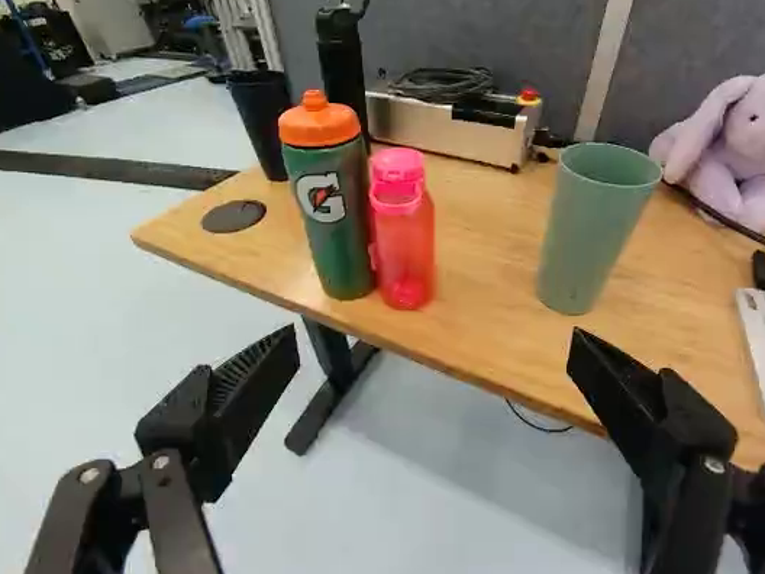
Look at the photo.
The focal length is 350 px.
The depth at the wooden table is 0.344 m.
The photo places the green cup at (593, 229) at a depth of 0.300 m.
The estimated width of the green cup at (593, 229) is 0.073 m.
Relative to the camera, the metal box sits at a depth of 0.626 m.
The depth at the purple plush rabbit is 0.427 m.
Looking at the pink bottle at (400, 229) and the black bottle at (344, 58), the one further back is the black bottle.
